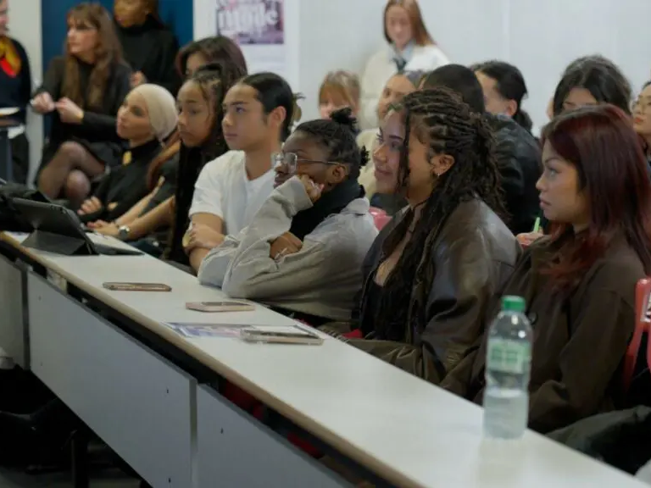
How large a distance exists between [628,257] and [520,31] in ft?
17.9

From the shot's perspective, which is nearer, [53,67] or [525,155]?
[525,155]

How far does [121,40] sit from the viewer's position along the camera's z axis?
23.9ft

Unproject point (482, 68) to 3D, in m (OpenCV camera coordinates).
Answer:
(0.62, -0.70, 4.69)

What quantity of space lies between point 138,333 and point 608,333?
140 centimetres

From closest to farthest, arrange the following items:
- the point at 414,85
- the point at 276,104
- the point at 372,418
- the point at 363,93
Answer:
the point at 372,418 < the point at 276,104 < the point at 414,85 < the point at 363,93

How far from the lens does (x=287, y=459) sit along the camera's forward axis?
2.01 m

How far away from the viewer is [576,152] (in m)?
2.31

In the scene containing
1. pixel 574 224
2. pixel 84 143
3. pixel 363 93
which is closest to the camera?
pixel 574 224

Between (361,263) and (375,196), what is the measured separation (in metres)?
1.80

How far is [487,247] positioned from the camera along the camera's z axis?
2605 millimetres

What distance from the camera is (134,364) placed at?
9.22 ft

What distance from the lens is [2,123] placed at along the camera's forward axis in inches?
242

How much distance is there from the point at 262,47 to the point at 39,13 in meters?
1.58

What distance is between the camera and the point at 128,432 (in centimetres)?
286

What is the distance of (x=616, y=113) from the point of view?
235cm

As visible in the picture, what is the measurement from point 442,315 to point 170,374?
1.97 feet

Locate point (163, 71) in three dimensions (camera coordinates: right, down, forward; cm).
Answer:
(-99, -105, 729)

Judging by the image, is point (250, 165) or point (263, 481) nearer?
point (263, 481)

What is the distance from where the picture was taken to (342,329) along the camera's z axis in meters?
3.05

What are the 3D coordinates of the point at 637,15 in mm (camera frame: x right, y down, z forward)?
(1784, -1308, 6766)

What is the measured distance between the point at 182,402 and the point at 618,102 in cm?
219
